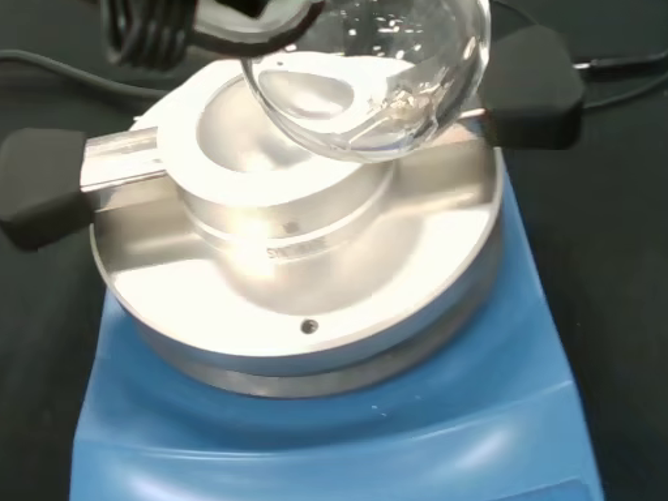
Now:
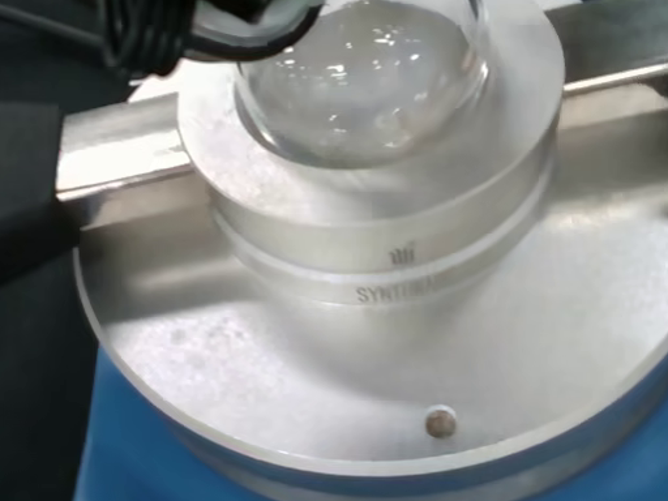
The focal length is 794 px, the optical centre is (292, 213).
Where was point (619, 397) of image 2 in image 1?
[415, 311]
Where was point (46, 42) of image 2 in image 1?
[70, 85]
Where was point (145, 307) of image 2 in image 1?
[136, 261]
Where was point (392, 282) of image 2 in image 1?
[287, 245]
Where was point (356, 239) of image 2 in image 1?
[263, 215]
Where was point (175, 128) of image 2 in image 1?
[155, 147]
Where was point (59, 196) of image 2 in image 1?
[82, 189]
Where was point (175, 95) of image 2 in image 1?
[156, 128]
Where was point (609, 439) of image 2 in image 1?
[423, 346]
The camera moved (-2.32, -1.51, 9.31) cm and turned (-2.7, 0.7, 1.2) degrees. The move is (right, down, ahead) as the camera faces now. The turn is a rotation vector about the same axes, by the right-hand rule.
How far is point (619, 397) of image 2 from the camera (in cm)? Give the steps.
In image 1: (415, 311)
Lens distortion: small
With the camera's turn undone = (415, 311) rotated by (2.7, -0.7, -1.2) degrees = (406, 271)
Shift in x = 406 - 619 = -213 px
Pixels from centre = 406 - 292 = 114 px
Depth = (focal length * move right - pixels from centre * move ahead) / shift = (794 * (-2.32) - 114 * 9.31) / (-213) = (-1842.08 - 1061.34) / (-213) = -2903.42 / (-213) = 13.6 cm
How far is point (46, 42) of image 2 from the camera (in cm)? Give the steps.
In image 1: (70, 85)
Lens distortion: small
With the camera's turn undone = (70, 85) rotated by (2.7, -0.7, -1.2) degrees = (54, 51)
Shift in y = 51 - 42 = 9 px, too small to triangulate
Depth ~ 38.2 cm
